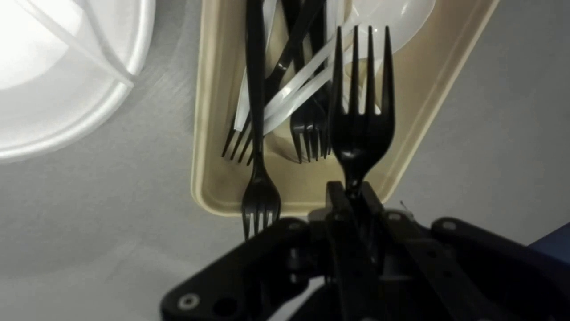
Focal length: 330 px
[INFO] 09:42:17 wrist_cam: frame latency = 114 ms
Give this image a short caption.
Gripper holding a fork over a cutlery tray

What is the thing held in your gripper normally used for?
It is normally used for picking up and eating food.

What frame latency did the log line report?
114 ms

Tell me if the black fork at 362,131 is nearer to the camera than 10 cm. Reply YES or NO.
NO

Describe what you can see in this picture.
My black gripper is holding a black plastic fork above a tan tray of black and white plastic cutlery, with part of a round white dish at the upper left on a grey surface.

